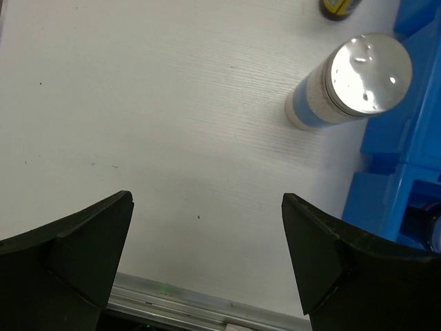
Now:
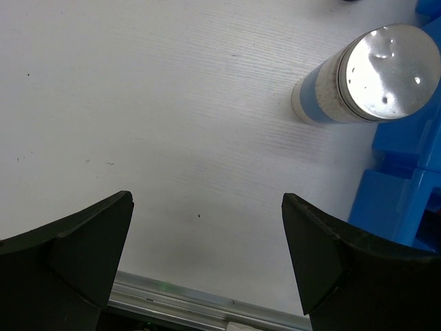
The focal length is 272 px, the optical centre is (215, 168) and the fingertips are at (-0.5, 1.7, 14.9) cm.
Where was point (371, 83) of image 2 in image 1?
[353, 82]
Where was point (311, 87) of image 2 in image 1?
[302, 92]
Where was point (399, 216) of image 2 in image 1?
[384, 212]
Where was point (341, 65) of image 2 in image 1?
[327, 68]
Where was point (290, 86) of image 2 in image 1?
[283, 95]
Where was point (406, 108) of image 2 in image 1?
[384, 104]
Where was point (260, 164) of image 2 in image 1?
[256, 167]
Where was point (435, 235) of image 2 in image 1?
[420, 230]
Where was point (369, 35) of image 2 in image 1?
[350, 42]
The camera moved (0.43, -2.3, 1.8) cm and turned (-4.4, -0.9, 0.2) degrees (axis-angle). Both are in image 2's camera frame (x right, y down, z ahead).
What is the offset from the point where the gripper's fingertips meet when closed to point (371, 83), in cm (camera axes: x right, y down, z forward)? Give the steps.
Same point in image 1: (353, 82)
Lens distortion: small
Corrected for the turn = (353, 82) rotated by (4.4, 0.9, -0.2) degrees = (362, 57)
Shift in y = 57 − 83 = -26 px
Pixels from centre = 57 − 168 = -111 px
Depth = (focal length × move down − pixels from centre × move ahead) / shift = (272 × (-2.3) − (-111) × 1.8) / (-26) = (-625.6 − (-199.8)) / (-26) = -425.8 / (-26) = 16.4 cm
Right of the camera ≈ 9.6 cm
Down from the camera ≈ -5.2 cm
Offset = (right, down, depth) − fingertips = (9.6, -5.2, 16.4) − (-0.5, 1.7, 14.9) = (10.1, -6.9, 1.5) cm
Between the fingers? no
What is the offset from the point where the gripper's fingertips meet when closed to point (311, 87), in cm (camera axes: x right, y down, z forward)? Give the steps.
Same point in image 1: (302, 92)
Lens distortion: small
Corrected for the turn = (302, 92) rotated by (4.4, 0.9, -0.2) degrees = (309, 68)
Shift in y = 68 − 87 = -19 px
Pixels from centre = 68 − 168 = -100 px
Depth = (focal length × move down − pixels from centre × move ahead) / shift = (272 × (-2.3) − (-100) × 1.8) / (-19) = (-625.6 − (-180)) / (-19) = -445.6 / (-19) = 23.5 cm
Right of the camera = (x − centre x) × depth / focal length = (311 − 215) × 23.5 / 272 = 8.3 cm
Down from the camera = (y − centre y) × depth / focal length = (87 − 168) × 23.5 / 272 = -7.0 cm
Offset = (right, down, depth) − fingertips = (8.3, -7.0, 23.5) − (-0.5, 1.7, 14.9) = (8.8, -8.7, 8.6) cm
Between the fingers? no
